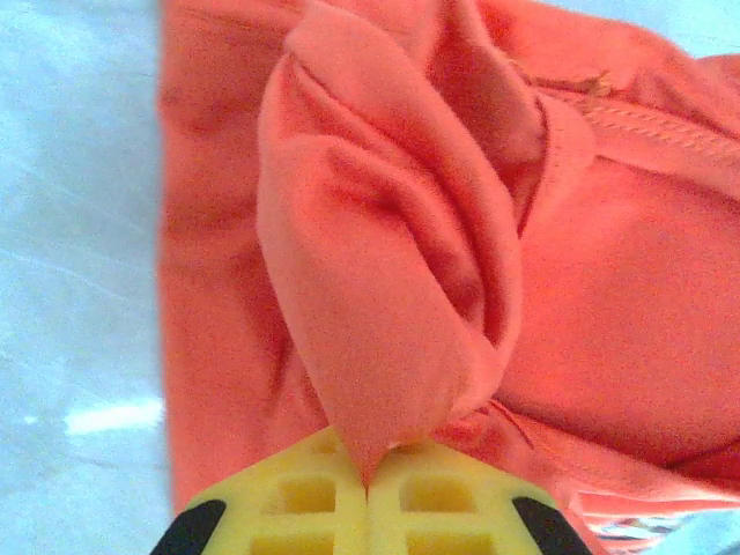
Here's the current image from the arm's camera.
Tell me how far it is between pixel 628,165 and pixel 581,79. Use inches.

1.1

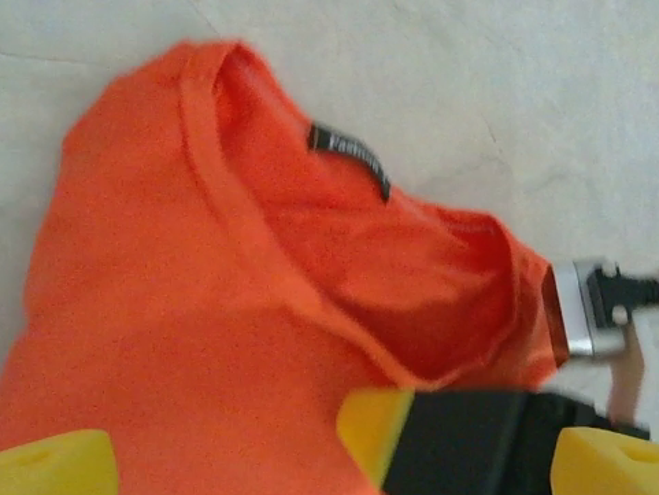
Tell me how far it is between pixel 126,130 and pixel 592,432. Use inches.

7.0

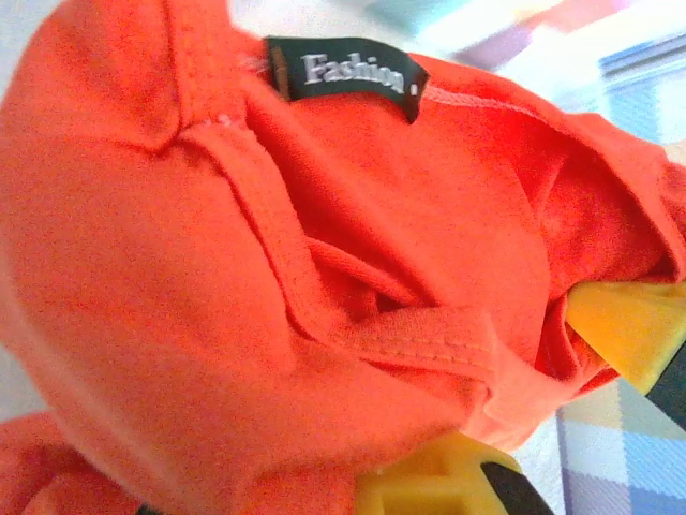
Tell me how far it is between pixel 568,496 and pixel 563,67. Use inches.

27.7

